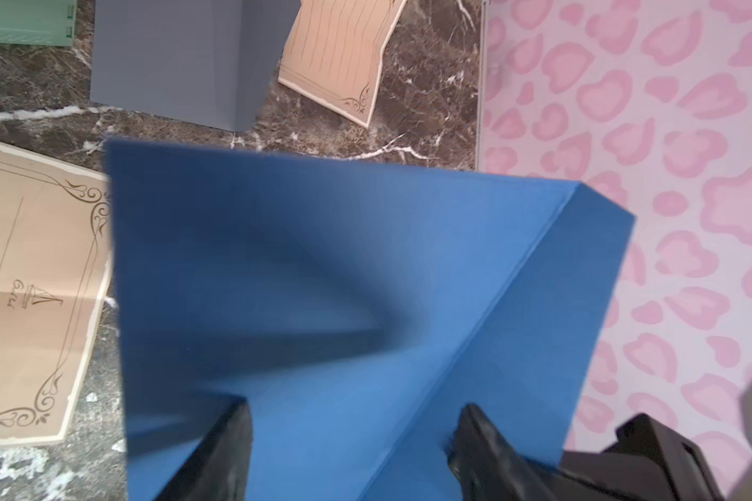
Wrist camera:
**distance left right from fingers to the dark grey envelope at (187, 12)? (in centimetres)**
14.1 centimetres to the left

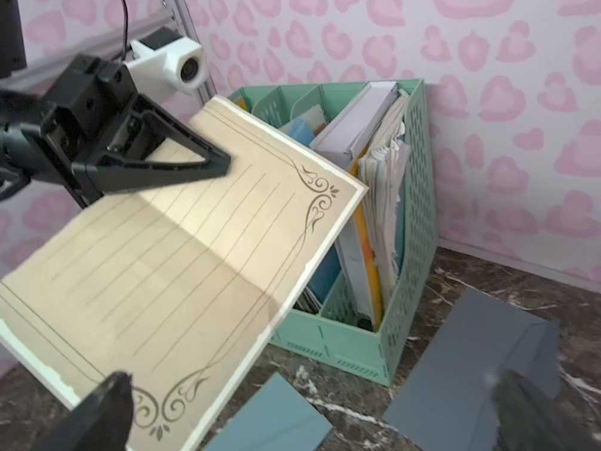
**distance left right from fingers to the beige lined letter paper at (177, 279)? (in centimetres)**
7.8 centimetres to the left

